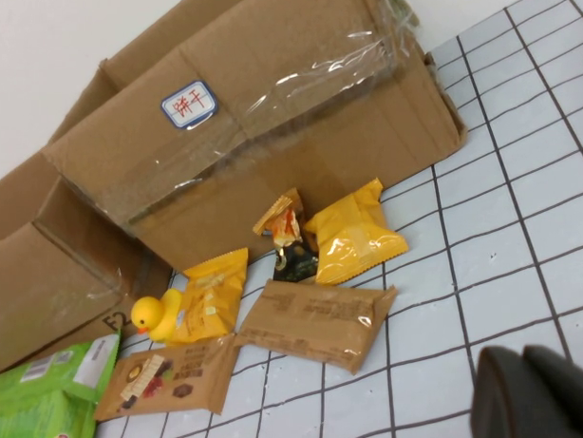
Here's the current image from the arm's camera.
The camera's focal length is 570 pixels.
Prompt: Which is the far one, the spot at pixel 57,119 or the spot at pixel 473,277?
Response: The spot at pixel 57,119

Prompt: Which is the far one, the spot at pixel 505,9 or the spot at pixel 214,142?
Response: The spot at pixel 505,9

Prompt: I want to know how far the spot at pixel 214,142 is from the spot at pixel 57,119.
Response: 33cm

